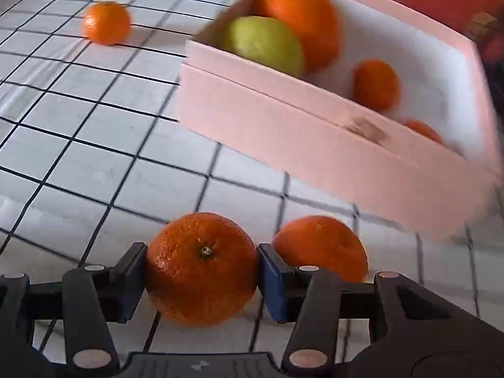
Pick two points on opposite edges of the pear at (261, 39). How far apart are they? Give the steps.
Actual size ≈ 5.0 cm
Endpoints: (229, 27), (304, 55)
Size in pixels = √((304 − 229)² + (55 − 27)²) = 80 px
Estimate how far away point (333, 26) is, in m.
0.255
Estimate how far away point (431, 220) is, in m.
0.194
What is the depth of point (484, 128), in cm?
18.7
